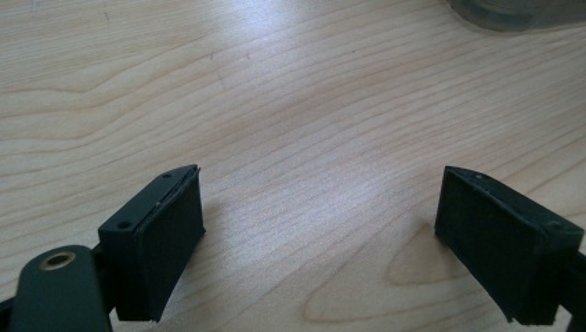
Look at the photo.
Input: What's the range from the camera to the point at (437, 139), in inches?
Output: About 4.6 in.
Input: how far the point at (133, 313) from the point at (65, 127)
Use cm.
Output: About 9.3 cm.
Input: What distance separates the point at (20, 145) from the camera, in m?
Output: About 0.117 m.
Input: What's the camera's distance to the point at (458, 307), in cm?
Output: About 8.9 cm.
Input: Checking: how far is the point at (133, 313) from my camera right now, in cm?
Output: About 6.5 cm.
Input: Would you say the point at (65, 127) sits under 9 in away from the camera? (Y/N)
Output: Y.
